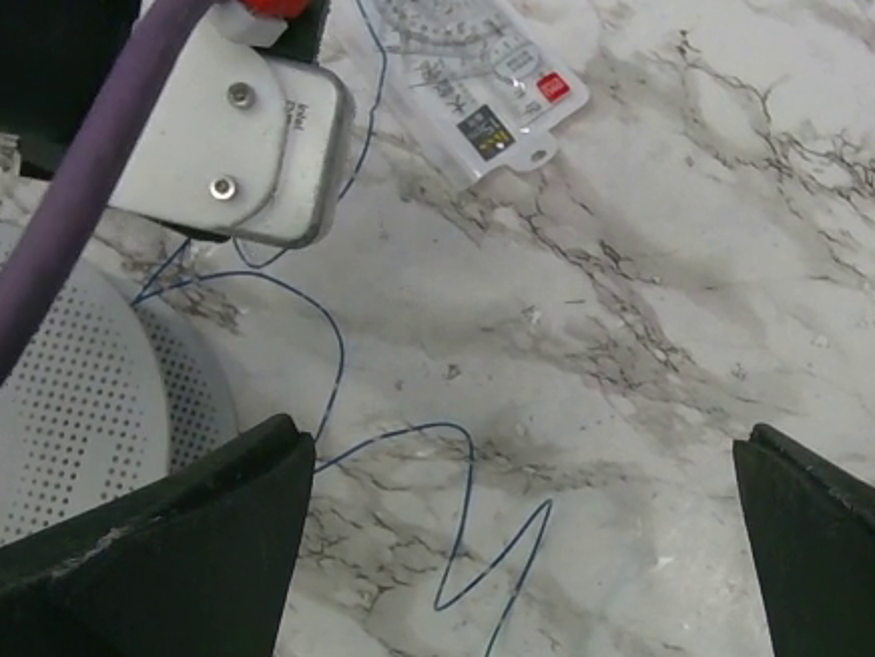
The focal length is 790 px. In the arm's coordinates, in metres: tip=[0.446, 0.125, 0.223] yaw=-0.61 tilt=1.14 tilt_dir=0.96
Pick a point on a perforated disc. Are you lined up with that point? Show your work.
Perforated disc: pixel (73, 430)
Spot straight below the gripper: (547, 509)
Offset right in the image ≈ -0.176 m
Offset up in the image ≈ 0.027 m
Image right, in the arm's axes = (cos(yaw), sin(yaw)) = (cos(-0.61), sin(-0.61)) = (0.820, -0.573)
Image up, in the arm's axes = (-sin(yaw), cos(yaw)) = (0.573, 0.820)
Move = offset right × image right + offset up × image up = -0.176 × (0.820, -0.573) + 0.027 × (0.573, 0.820) = (-0.129, 0.123) m
New position = tip + move = (0.446, 0.125) + (-0.129, 0.123) = (0.317, 0.248) m
Distance to move = √((-0.129)² + 0.123²) = 0.178 m
Lined up (within 0.02 m)? 0.178 ≥ 0.02, so no
